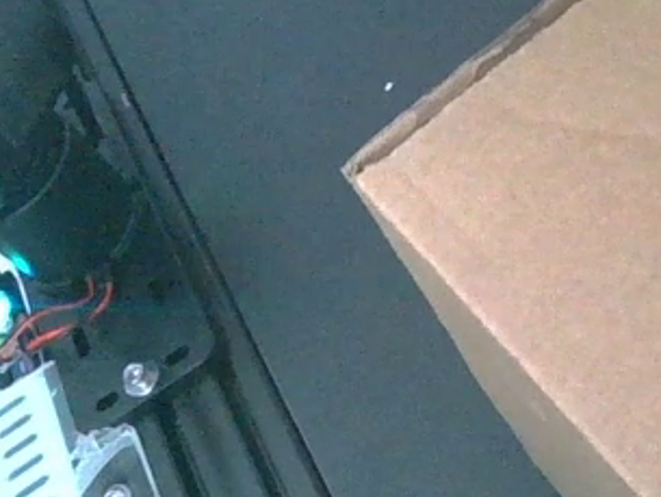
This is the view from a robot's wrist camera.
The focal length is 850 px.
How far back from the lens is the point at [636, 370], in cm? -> Estimated at 10.8 centimetres.
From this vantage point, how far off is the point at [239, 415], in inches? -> The point at [239, 415] sits about 13.3 inches away.
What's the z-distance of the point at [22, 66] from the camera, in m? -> Roughly 0.305 metres.
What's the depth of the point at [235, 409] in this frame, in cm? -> I'd estimate 34.1 centimetres.
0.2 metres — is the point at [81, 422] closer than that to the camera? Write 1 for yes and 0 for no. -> 0
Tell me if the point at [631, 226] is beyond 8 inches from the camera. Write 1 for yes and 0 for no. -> 0
